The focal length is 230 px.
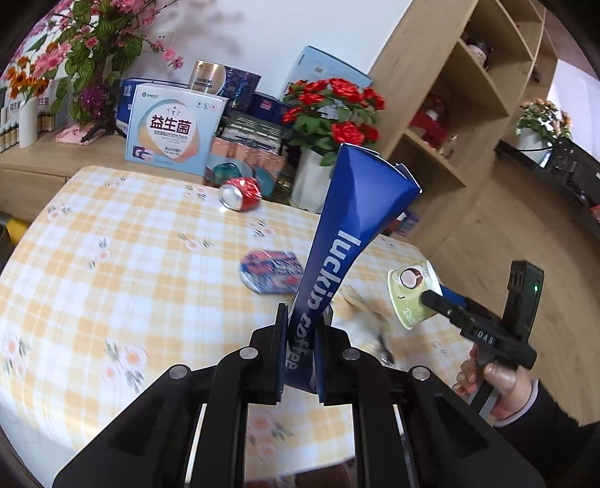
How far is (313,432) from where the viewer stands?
0.229 m

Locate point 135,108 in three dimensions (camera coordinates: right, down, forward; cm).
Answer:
(-44.2, -38.1, 41.9)

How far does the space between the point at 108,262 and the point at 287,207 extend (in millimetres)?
460

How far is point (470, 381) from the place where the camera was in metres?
0.197

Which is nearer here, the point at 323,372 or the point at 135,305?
the point at 323,372

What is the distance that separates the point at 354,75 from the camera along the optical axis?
62.9cm

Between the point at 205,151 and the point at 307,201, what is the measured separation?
33.7cm

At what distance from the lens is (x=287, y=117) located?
576mm

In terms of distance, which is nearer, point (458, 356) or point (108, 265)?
point (108, 265)

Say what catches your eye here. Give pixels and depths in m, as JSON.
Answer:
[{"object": "blue Luckin coffee box", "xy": [348, 233], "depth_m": 0.068}, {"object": "blue-pink wrapper", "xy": [270, 270], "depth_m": 0.389}, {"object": "crushed red can", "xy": [240, 193], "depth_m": 0.475}, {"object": "yellow checked table", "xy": [112, 262], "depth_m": 0.271}]

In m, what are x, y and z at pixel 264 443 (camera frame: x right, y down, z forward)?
(-0.040, 0.227, 0.198)

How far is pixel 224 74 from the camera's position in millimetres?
508

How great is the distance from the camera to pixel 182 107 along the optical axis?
0.461m

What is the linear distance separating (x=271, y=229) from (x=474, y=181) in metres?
0.795

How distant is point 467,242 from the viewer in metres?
0.773

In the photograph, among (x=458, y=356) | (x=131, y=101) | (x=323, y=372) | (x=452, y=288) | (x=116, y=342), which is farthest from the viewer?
(x=452, y=288)

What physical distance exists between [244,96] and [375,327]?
2.310 ft

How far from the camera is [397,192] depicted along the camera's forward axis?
6.2 centimetres
